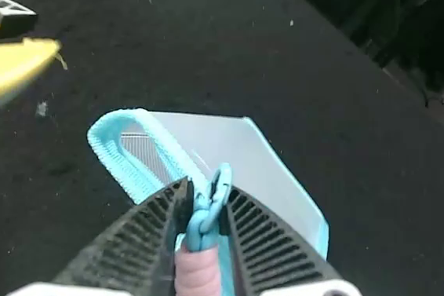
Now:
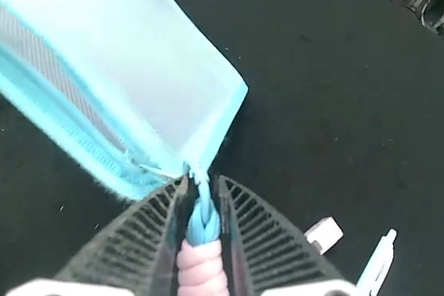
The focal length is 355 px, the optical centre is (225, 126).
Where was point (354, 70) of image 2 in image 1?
[392, 175]
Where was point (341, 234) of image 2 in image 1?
out of view
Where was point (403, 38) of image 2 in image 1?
[442, 151]
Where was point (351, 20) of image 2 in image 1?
[392, 125]
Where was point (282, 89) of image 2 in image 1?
[320, 185]
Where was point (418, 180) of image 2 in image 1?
out of view
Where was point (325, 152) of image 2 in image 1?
[356, 257]
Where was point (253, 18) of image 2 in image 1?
[301, 111]
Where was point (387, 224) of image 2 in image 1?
out of view
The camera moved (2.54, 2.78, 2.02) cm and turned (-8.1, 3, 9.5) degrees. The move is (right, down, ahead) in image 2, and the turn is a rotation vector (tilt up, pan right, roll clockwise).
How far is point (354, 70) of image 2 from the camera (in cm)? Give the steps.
In image 1: (392, 175)
Lens distortion: small
Without the rotation = (392, 175) rotated by (8.1, -3, -9.5) degrees = (371, 98)
Shift in y = 98 - 70 = 28 px
Pixels from centre = 98 - 126 = -28 px
Depth = (focal length * move down - pixels from centre * move ahead) / shift = (355 * 2.78 - (-28) * 2.02) / 28 = (986.9 - (-56.56)) / 28 = 1043.46 / 28 = 37.3 cm
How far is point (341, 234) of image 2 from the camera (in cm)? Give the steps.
In image 1: out of view, so can't triangulate
Estimated depth: about 28.4 cm
